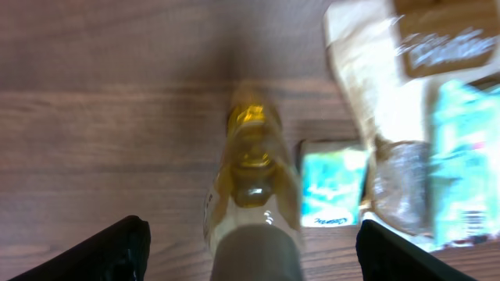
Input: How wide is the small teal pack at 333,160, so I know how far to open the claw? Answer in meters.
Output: 0.05 meters
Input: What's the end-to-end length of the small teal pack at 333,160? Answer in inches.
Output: 3 inches
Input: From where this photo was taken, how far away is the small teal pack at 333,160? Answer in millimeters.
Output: 198 millimeters
